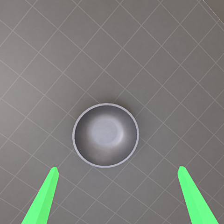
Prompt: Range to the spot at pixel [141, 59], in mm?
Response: 274

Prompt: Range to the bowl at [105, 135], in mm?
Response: 282

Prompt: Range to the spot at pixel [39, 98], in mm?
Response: 263

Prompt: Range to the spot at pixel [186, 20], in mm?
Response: 274

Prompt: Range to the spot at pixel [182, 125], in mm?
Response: 301

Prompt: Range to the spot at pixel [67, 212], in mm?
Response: 299

